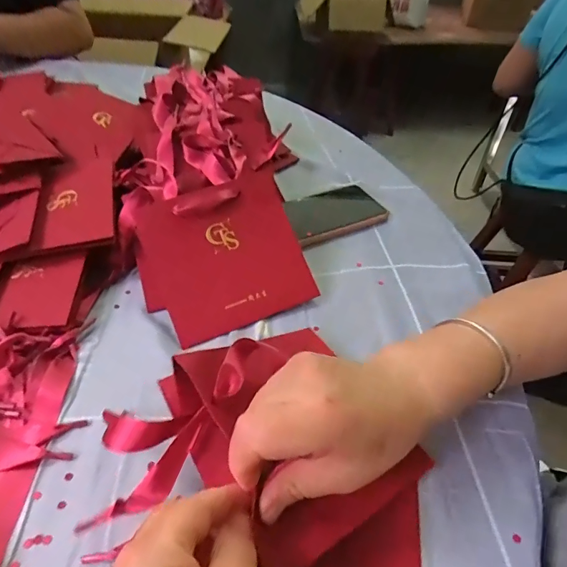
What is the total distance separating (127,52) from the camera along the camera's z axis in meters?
1.370

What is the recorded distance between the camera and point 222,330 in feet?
1.206

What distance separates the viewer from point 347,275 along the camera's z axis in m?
0.431

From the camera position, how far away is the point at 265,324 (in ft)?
1.244

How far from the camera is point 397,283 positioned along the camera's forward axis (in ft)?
1.397

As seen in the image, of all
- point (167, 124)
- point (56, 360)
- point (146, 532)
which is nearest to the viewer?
point (146, 532)

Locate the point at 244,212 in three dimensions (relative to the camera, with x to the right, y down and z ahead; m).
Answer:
(-0.039, -0.070, 0.399)

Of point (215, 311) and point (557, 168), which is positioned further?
point (557, 168)

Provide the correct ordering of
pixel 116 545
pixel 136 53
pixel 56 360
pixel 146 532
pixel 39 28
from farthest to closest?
pixel 136 53, pixel 39 28, pixel 56 360, pixel 116 545, pixel 146 532

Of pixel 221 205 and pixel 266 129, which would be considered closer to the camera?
pixel 221 205

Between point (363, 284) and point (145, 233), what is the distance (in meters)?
0.225

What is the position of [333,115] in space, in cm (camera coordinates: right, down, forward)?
(31.5, -106.3, 255.7)

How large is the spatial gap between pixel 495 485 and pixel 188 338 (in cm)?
26.1

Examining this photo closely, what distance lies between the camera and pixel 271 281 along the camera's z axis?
1.282 feet

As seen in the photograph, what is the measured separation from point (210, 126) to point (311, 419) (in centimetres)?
37.9

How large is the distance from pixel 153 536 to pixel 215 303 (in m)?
0.218

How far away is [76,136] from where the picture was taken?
19.55 inches

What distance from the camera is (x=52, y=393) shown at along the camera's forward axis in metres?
0.329

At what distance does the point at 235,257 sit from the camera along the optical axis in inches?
15.43

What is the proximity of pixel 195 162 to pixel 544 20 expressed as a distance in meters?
1.066

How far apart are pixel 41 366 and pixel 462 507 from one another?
339 mm

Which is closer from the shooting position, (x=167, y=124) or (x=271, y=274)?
(x=271, y=274)

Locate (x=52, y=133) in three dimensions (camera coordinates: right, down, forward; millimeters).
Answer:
(-282, -183, 493)
